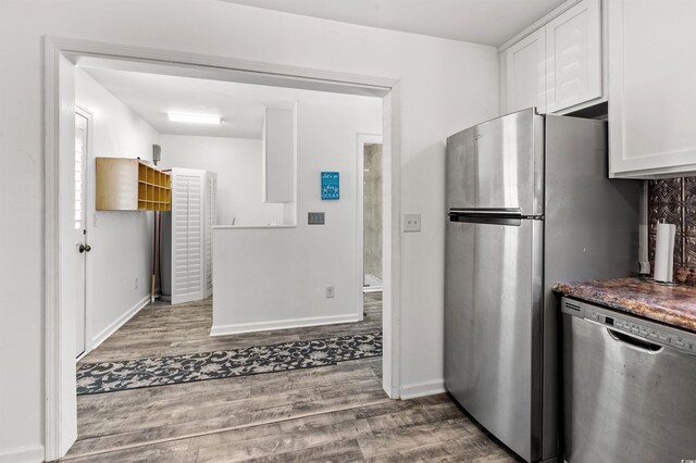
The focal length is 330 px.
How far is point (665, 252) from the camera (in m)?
1.627
